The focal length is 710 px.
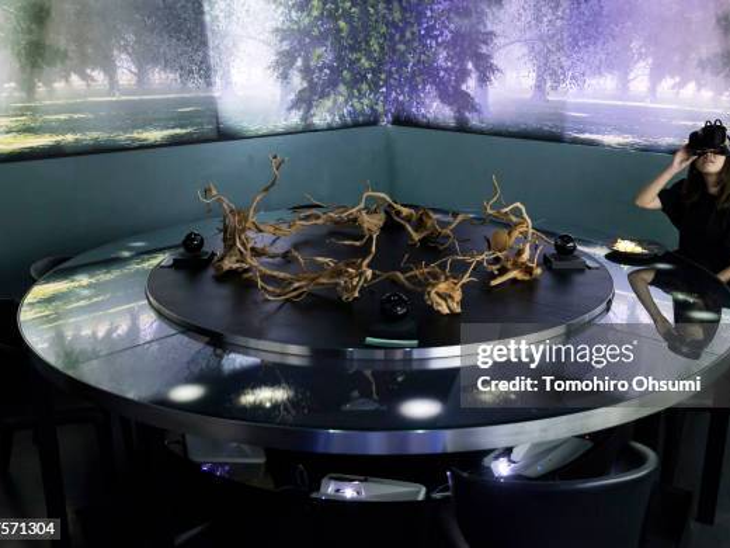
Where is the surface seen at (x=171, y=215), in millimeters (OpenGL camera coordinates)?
(-1079, 326, -3984)

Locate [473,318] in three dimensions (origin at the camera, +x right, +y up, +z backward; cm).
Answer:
(28, -11, -180)

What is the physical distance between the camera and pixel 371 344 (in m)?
1.64

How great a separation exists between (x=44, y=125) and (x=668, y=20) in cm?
315

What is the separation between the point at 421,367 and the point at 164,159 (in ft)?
9.02

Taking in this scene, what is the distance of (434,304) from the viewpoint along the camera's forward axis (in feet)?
5.97

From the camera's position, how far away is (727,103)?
11.2 feet

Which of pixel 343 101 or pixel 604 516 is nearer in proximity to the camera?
pixel 604 516

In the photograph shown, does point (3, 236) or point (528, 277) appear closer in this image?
point (528, 277)

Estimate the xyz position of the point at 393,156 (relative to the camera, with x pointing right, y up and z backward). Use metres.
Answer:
(0.21, 0.84, -5.05)

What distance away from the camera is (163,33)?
3783 mm

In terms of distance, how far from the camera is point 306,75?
4.55m

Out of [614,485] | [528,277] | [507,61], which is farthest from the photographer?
[507,61]

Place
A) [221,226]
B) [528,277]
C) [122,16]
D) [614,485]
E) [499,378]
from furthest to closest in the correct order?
[122,16]
[221,226]
[528,277]
[499,378]
[614,485]

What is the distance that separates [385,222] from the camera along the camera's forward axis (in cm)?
287

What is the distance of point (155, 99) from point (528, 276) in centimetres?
255

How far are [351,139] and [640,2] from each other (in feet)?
6.53

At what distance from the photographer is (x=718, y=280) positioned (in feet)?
7.36

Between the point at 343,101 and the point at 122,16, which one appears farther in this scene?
the point at 343,101

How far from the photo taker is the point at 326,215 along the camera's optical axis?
264 centimetres

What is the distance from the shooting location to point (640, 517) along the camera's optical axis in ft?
4.50

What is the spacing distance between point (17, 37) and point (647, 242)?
9.59 feet

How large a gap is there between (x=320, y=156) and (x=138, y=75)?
51.7 inches
